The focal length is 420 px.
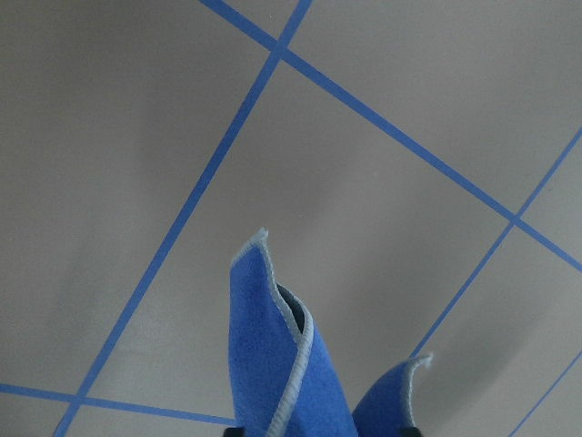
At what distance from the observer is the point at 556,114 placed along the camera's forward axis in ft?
1.66

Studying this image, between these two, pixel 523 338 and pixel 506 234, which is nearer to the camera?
pixel 506 234

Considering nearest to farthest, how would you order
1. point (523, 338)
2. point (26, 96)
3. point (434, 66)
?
1. point (26, 96)
2. point (434, 66)
3. point (523, 338)

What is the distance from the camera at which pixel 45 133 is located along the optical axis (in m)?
0.32

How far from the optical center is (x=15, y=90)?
0.992 feet

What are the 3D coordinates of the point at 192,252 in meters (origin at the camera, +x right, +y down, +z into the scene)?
(-0.096, 0.031, 0.408)

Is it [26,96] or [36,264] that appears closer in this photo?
[26,96]

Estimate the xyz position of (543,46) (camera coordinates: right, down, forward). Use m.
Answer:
(0.273, -0.189, 0.457)

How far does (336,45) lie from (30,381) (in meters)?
0.42

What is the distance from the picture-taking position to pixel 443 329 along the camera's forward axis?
23.71 inches

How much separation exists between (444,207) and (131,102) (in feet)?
1.18

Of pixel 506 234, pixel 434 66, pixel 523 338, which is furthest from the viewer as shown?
pixel 523 338

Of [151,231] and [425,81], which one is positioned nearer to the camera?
[151,231]

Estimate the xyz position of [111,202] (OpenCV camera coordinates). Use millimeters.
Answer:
(-153, -16, 360)

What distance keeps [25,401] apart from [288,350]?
353 millimetres

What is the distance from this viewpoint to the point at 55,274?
36.9 centimetres

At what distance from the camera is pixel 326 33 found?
0.37m

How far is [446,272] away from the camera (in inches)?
21.81

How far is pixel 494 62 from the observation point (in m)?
0.44

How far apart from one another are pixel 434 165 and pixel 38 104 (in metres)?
0.38

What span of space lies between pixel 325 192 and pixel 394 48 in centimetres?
15.0

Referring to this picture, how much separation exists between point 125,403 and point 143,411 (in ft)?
0.08

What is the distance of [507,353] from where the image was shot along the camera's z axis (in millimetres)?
693
